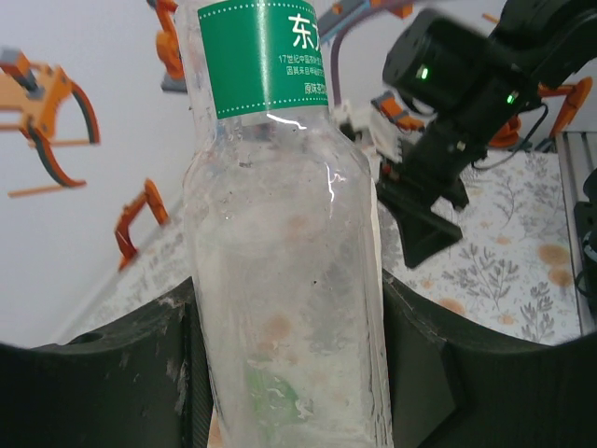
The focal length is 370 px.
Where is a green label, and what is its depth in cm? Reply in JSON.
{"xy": [259, 44], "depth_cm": 9.0}
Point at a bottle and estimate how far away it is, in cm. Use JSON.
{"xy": [278, 201], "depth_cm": 9.0}
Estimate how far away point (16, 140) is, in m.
0.529
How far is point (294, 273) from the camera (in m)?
0.092
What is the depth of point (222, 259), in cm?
9.3
